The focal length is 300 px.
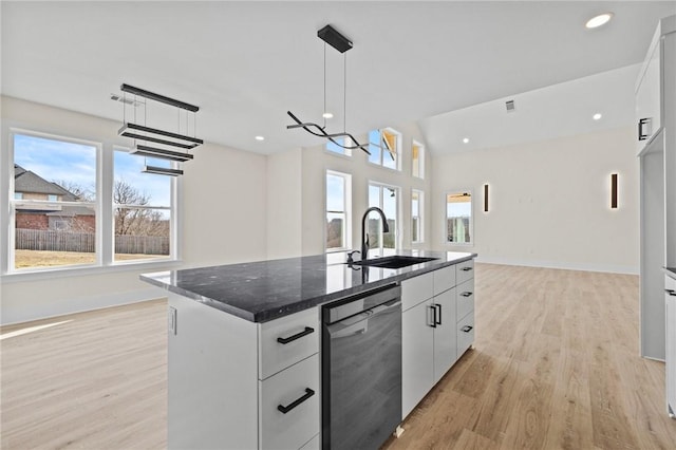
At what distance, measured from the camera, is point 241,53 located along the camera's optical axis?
8.65ft

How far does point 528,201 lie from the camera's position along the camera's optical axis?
26.7 ft

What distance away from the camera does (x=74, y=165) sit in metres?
4.01

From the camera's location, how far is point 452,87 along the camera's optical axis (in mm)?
3295

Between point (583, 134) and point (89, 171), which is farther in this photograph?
point (583, 134)

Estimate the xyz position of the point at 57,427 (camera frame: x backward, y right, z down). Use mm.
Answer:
(-1729, -1594, 1150)

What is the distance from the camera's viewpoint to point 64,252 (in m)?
3.94

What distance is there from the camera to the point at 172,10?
2.11 meters

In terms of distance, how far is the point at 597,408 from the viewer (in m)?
1.90

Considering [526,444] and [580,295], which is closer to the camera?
[526,444]

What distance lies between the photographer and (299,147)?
18.3 feet

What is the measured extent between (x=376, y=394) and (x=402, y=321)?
0.40 metres

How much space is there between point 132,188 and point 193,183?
87cm

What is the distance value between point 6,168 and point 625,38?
6.24 meters

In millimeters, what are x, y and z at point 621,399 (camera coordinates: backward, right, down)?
(-1990, 1855, 1143)

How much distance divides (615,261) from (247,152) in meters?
8.49

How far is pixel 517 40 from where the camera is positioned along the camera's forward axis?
246 cm

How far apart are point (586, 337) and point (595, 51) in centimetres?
269

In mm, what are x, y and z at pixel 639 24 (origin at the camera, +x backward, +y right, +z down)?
(-2260, 2240, -1487)

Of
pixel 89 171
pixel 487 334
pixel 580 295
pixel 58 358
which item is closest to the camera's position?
pixel 58 358

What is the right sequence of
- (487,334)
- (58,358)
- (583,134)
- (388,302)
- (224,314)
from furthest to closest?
(583,134) → (487,334) → (58,358) → (388,302) → (224,314)

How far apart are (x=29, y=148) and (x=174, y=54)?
8.60ft

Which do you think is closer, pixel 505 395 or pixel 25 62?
pixel 505 395
